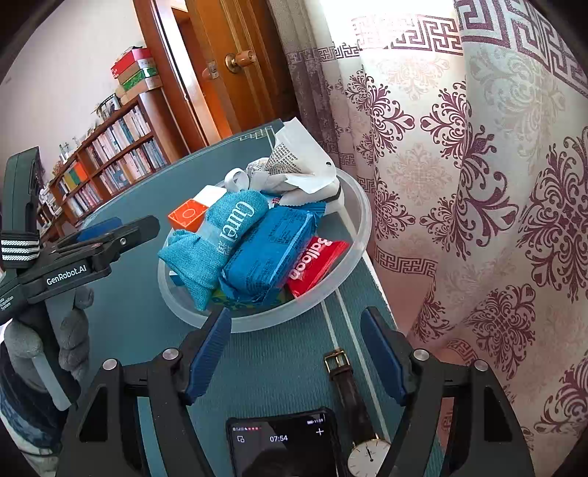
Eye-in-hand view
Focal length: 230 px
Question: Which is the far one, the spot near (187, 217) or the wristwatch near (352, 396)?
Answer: Measured from the camera, the farther of the spot near (187, 217) and the wristwatch near (352, 396) is the spot near (187, 217).

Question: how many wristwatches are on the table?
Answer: There is one wristwatch.

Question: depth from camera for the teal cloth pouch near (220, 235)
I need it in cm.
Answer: The teal cloth pouch near (220, 235) lies at roughly 16.0 cm from the camera.

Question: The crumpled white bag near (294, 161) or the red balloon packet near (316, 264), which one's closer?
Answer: Of the red balloon packet near (316, 264) and the crumpled white bag near (294, 161), the lower depth value goes to the red balloon packet.

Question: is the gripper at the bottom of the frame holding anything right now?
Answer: no, nothing

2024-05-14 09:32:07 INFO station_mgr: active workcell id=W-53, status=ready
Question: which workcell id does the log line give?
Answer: W-53

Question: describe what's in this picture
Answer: A wrist-camera view of a teal-green striped table with a clear bowl full of packets and cloth items, a watch and a phone in front, a patterned curtain on the right, and another robot arm and a bookcase on the left.

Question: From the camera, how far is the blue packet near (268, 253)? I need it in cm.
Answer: From the look of it, the blue packet near (268, 253) is 15.6 cm from the camera.

